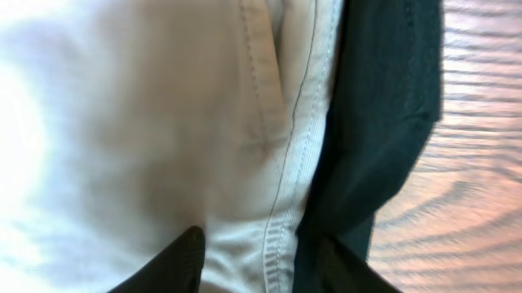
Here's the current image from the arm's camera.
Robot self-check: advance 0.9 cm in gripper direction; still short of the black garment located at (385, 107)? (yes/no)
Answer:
yes
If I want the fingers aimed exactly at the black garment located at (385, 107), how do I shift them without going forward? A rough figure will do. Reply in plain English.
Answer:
Move 4 cm to the right and 4 cm up.
